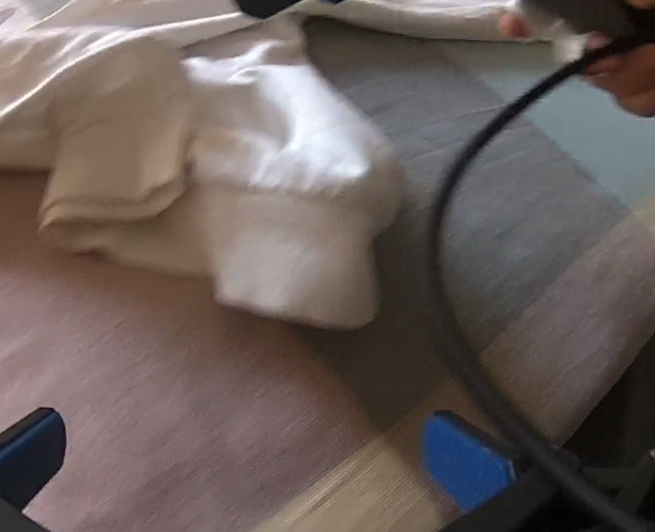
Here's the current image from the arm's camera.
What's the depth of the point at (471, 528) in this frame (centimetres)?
7 centimetres.
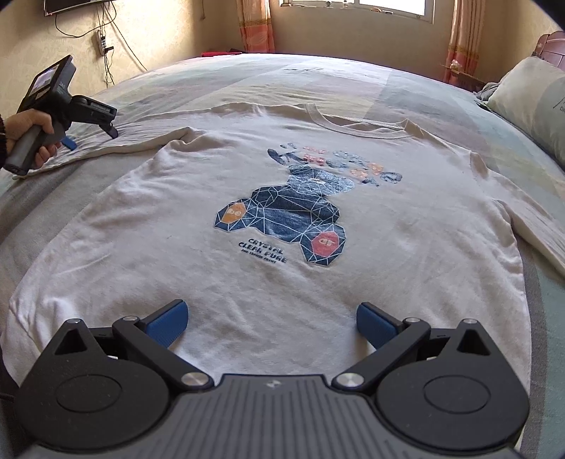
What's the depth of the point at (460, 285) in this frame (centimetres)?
15 centimetres.
